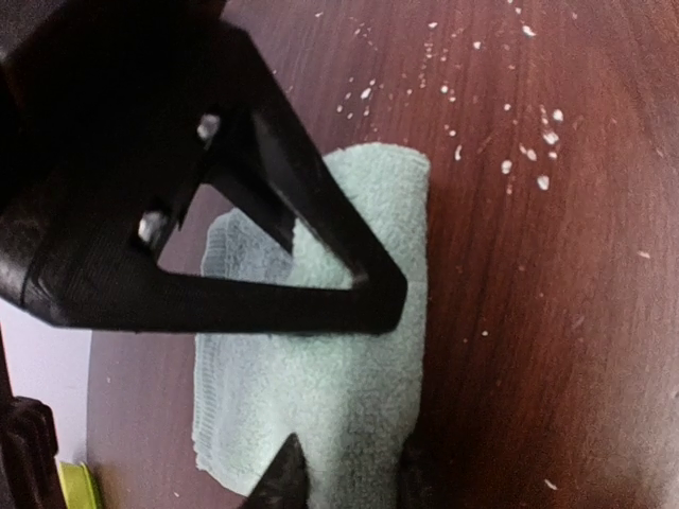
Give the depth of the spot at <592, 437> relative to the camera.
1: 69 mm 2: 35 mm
1
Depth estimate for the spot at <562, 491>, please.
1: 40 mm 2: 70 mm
2
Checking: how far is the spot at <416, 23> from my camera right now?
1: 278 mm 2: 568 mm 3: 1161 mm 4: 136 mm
4
